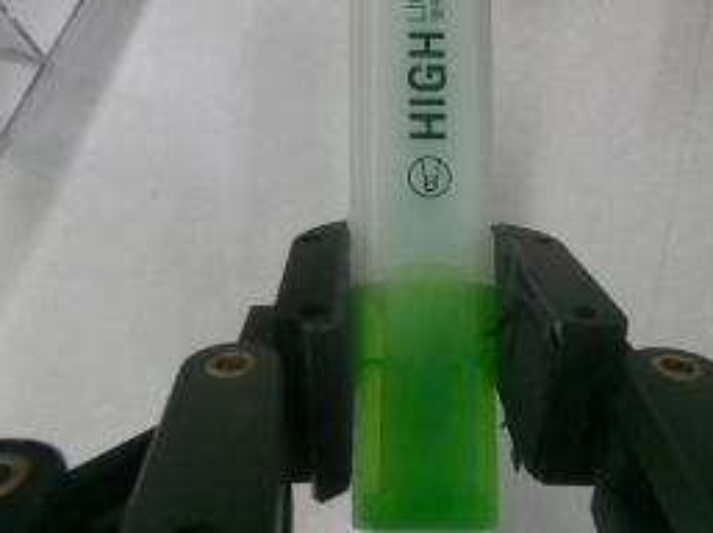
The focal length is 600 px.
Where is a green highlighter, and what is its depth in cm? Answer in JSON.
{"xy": [423, 217], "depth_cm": 8.8}
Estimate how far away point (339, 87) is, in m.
0.195
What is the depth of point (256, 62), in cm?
19.9
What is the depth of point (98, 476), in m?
0.071
